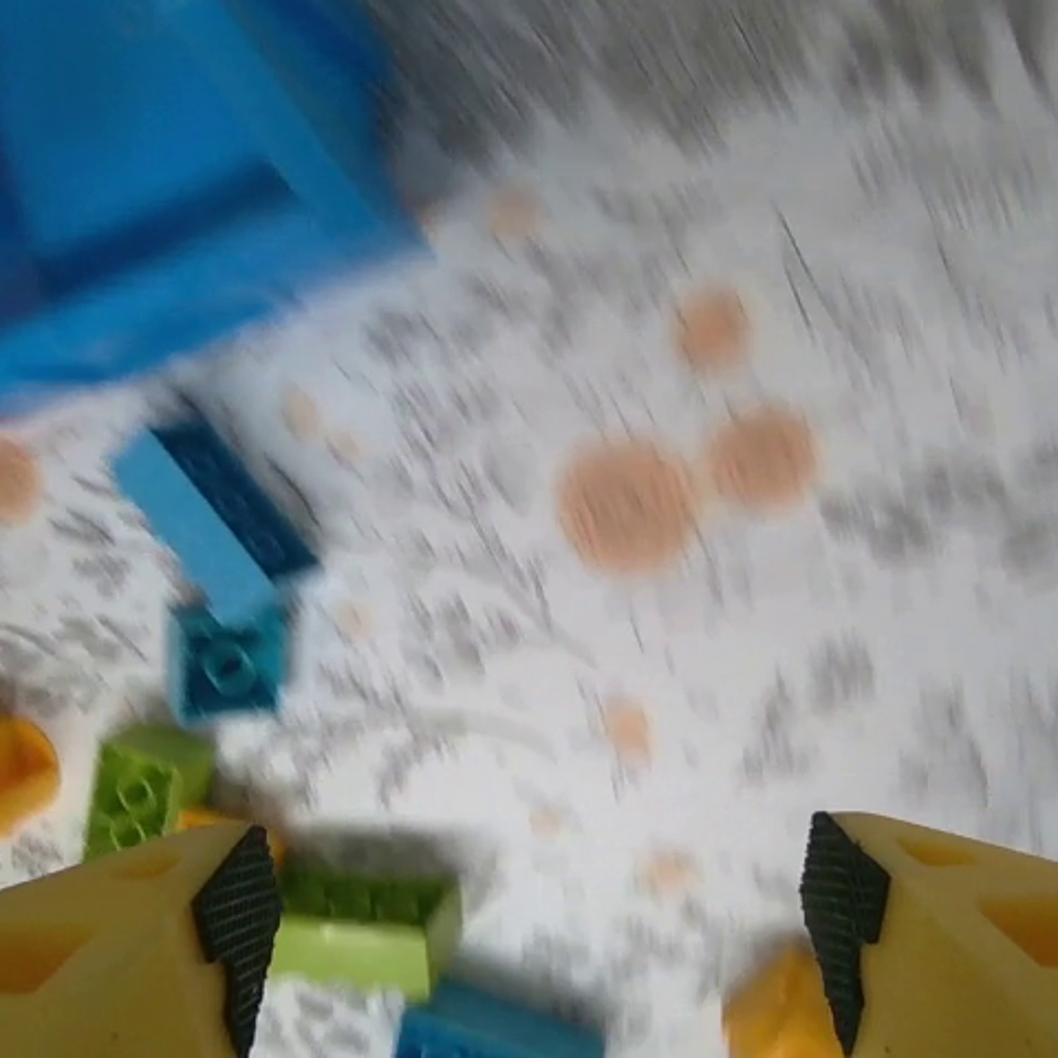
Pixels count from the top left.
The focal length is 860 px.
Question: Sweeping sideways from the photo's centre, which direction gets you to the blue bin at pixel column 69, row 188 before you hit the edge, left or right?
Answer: Left.

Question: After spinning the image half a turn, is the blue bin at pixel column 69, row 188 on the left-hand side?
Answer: No.

